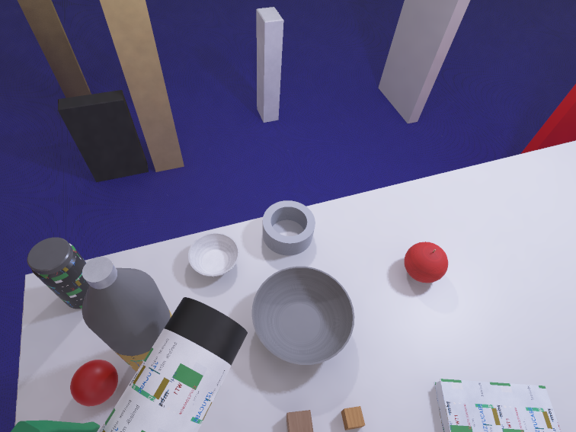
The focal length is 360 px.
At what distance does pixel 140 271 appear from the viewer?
0.451 metres

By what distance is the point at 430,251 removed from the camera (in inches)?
27.46

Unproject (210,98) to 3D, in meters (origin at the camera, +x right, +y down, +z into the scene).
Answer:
(-0.472, -0.714, 2.211)

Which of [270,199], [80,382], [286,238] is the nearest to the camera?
[80,382]

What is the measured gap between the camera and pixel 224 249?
0.749 meters

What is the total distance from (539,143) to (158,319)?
1.751 meters

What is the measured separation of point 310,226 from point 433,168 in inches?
57.28

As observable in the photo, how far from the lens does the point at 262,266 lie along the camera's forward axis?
0.739m

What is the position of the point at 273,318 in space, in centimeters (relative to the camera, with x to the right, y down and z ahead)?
(-2.6, 19.0, 66.7)

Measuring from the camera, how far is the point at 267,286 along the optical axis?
2.189 feet

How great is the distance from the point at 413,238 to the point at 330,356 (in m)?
0.348

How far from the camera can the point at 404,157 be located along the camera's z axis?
2.005m

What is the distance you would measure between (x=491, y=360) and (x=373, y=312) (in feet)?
0.715

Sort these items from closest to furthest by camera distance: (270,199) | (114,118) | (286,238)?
(286,238)
(114,118)
(270,199)

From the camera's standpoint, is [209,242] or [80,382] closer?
[80,382]

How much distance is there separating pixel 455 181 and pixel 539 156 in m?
0.284

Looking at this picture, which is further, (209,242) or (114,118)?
(114,118)

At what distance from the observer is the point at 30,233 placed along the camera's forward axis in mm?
1563

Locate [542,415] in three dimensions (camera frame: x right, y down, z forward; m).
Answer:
(0.406, 0.318, 0.581)

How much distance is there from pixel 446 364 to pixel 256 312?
0.350 metres

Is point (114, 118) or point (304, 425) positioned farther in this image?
point (114, 118)

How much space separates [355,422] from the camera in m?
0.556

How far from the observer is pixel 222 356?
15.15 inches
